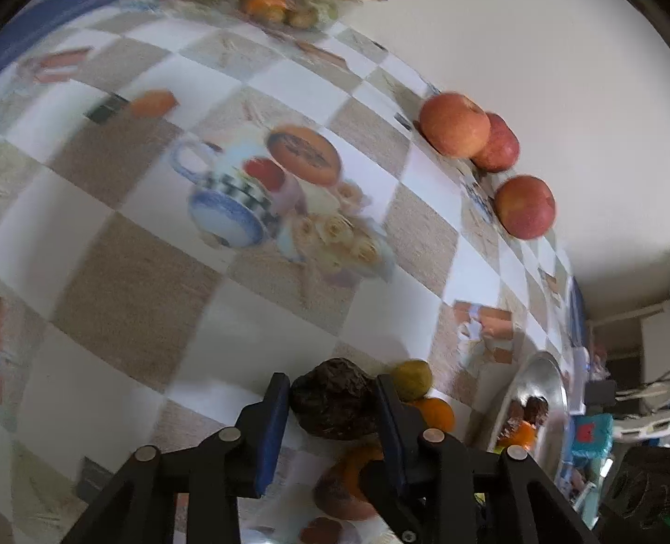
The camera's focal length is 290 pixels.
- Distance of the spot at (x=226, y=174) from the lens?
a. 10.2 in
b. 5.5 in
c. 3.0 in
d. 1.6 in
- b
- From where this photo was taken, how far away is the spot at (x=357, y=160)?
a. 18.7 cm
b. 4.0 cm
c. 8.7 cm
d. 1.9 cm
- a
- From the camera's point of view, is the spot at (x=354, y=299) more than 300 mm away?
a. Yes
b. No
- b
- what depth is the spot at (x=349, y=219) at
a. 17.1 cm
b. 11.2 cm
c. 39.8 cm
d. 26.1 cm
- a
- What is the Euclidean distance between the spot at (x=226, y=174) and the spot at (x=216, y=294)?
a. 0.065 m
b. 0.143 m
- a
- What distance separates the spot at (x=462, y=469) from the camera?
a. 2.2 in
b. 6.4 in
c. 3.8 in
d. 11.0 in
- a
